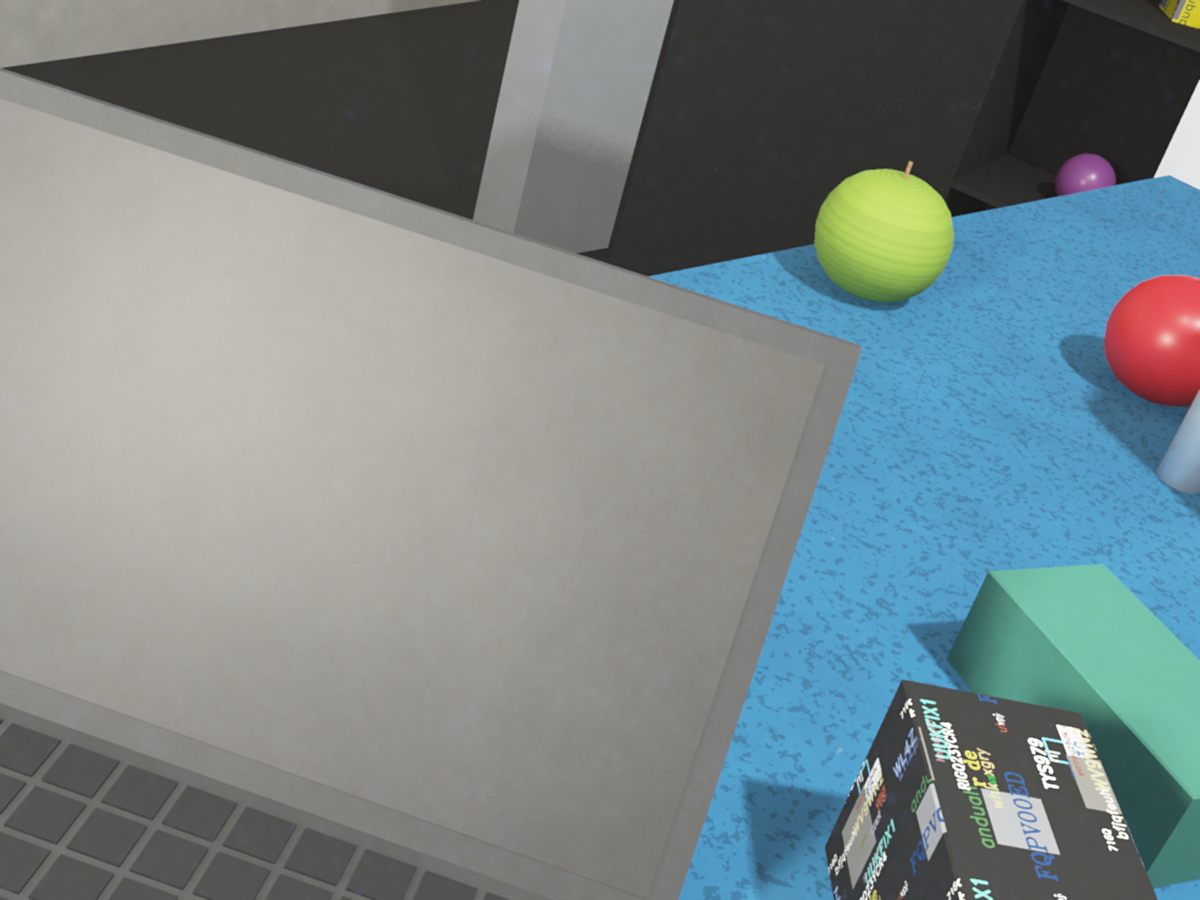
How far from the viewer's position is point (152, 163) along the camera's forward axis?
0.442m

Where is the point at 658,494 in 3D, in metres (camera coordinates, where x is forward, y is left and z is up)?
(0.431, -0.017, -0.013)

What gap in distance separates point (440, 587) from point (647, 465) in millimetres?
72

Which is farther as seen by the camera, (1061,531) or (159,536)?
(1061,531)

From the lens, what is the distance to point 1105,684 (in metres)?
0.532

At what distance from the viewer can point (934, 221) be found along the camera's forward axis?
2.821ft

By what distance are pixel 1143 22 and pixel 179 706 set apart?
139.0cm

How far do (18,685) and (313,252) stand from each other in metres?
0.160

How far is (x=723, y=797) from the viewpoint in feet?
1.654

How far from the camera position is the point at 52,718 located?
444mm

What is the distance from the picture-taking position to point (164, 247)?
44.2cm

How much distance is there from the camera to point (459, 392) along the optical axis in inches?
17.12

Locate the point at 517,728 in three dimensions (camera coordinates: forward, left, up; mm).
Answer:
(434, 25, -83)

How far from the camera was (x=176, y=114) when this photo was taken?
3112 mm

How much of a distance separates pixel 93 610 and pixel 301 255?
125mm

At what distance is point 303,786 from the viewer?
0.439 meters

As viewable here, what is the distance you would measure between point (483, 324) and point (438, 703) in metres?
0.114

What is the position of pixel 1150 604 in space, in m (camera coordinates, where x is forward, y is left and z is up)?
(0.680, -0.257, -0.072)

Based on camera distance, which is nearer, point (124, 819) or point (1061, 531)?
point (124, 819)

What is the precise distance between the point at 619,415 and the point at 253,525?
115 mm
